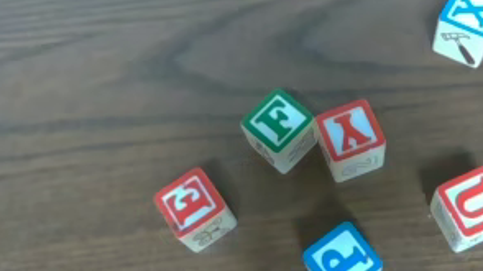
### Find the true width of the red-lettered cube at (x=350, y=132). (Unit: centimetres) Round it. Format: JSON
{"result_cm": 3}

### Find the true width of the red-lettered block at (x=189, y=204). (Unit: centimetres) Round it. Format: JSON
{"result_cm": 3}

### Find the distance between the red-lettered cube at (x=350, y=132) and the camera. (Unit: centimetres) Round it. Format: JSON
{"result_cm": 28}

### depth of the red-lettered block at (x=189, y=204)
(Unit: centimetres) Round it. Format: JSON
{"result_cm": 28}

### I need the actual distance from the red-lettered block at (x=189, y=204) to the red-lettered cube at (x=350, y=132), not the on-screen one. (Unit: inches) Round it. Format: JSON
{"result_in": 4}

